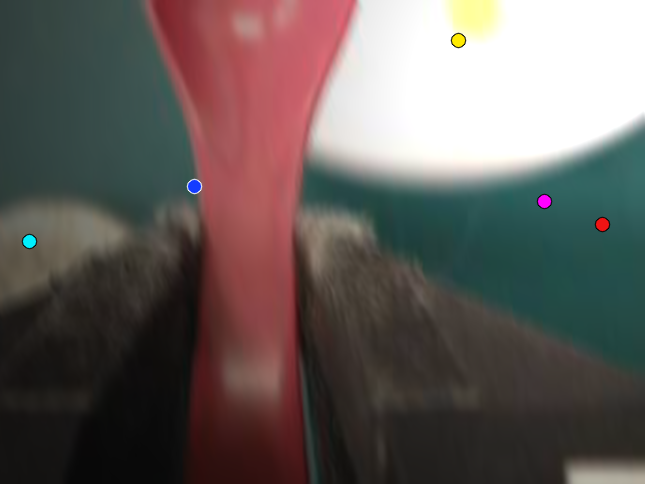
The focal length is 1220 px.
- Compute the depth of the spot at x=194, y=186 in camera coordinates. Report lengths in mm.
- 339 mm
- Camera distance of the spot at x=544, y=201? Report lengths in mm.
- 345 mm
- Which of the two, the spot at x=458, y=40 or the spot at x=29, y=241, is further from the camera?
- the spot at x=458, y=40
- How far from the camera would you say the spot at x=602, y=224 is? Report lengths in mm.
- 343 mm
